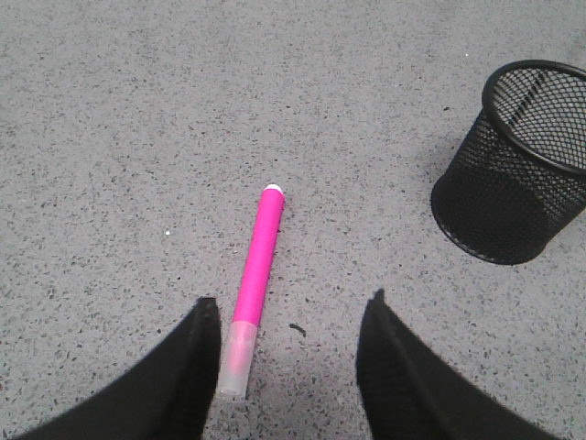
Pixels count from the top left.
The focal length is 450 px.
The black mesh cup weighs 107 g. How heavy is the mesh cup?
The mesh cup weighs 107 g.
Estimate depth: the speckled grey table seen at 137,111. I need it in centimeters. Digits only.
34.1
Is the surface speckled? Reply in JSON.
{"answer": "yes"}
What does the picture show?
It shows a pink pen-like stick and a black mesh cup on a speckled grey surface, with two dark gripper fingers in front.
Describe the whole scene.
A bright pink, pen-like stick with a pale end lies on a speckled grey surface. A black mesh cup stands to its right, partly cut off by the edge of the picture. Two dark gripper fingers reach in from the bottom.
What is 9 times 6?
It's 54.
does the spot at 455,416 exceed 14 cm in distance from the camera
No
